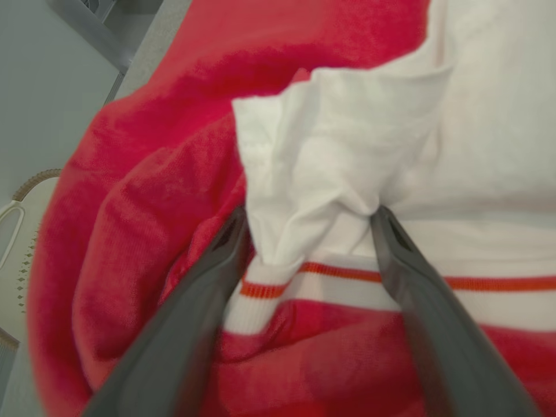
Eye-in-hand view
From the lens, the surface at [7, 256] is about 464 millimetres away.
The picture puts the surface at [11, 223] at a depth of 463 millimetres.
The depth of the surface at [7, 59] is 399 millimetres.
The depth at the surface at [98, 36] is 500 millimetres.
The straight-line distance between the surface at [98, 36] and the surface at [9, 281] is 431 millimetres.
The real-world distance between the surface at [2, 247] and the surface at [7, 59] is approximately 279 millimetres.
